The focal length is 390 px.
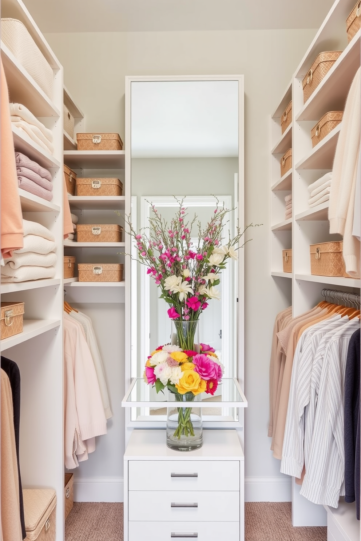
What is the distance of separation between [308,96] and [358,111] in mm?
817

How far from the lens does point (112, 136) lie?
2.26 m

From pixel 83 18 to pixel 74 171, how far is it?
0.91 meters

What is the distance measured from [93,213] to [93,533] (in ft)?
6.06

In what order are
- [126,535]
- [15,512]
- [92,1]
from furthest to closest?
[92,1], [126,535], [15,512]

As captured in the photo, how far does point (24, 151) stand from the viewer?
169cm

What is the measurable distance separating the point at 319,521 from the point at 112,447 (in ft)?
4.16

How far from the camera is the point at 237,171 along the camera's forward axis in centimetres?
227

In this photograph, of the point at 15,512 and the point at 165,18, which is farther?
the point at 165,18

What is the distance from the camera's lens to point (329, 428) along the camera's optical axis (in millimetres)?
1454

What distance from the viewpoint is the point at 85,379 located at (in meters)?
2.13

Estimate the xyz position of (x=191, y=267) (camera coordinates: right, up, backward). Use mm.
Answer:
(52, 13, -1866)

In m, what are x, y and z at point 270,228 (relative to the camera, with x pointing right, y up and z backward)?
(0.58, 0.27, -2.48)

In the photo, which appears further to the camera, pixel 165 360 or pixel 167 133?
pixel 167 133

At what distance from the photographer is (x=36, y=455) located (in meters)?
1.88

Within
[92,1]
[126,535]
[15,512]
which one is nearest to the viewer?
[15,512]

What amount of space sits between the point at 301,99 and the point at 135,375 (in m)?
1.77

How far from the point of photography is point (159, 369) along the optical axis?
1739 millimetres

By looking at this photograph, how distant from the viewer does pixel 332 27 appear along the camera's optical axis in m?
1.65

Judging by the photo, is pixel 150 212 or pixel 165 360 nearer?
pixel 165 360

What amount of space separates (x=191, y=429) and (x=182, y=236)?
3.09 feet

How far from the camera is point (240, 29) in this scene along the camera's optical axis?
246cm

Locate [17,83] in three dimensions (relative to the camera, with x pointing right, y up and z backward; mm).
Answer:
(-665, 764, -1580)
